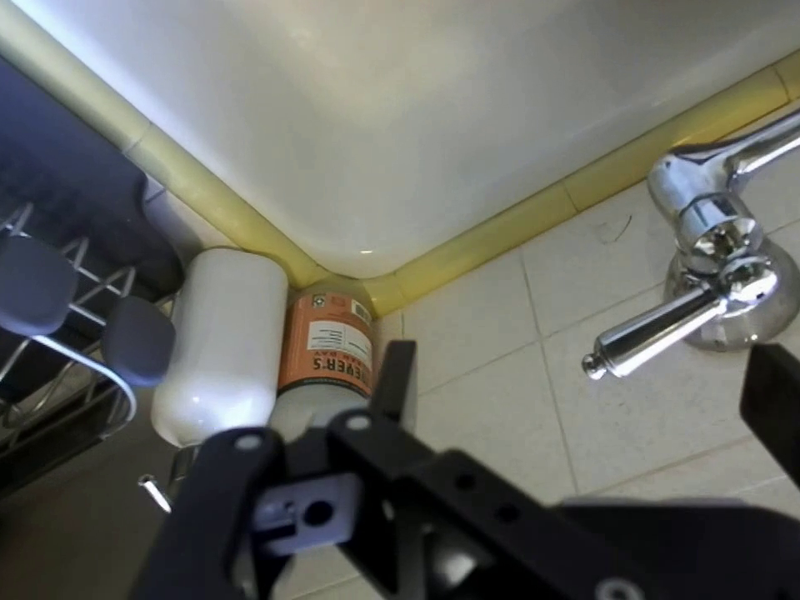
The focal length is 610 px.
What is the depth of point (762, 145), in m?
0.262
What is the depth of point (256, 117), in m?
0.458
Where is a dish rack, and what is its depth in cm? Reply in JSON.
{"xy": [26, 282], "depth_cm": 28.9}
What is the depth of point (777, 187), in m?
0.364
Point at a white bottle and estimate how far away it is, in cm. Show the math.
Pixel: (224, 332)
Opposite edges: (176, 341), (277, 363)
Apparent size = sqrt((277 - 176)^2 + (363 - 341)^2) = 103 px
Real size ≈ 6.1 cm
Depth = focal length * real size / apparent size = 610 * 6.1 / 103 = 36.1 cm
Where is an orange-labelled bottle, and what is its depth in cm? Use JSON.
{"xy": [330, 342], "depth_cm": 42.2}
